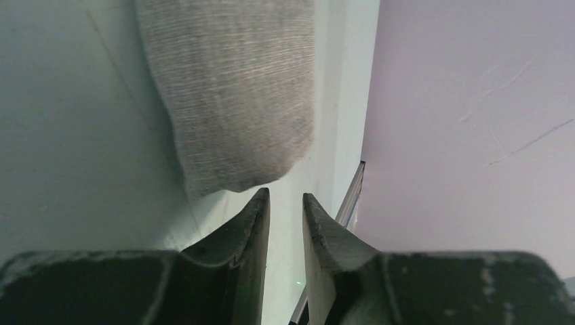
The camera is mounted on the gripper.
Prompt: Which would the camera see as farther away: the spot at (375,202) or the spot at (81,112)?
Response: the spot at (375,202)

Prompt: Depth to the spot at (245,292), please. [metres] Roughly is fine.
Response: 0.06 m

Prompt: Camera-wise, the spot at (11,152) or the spot at (493,68), which is closer?
Response: the spot at (11,152)

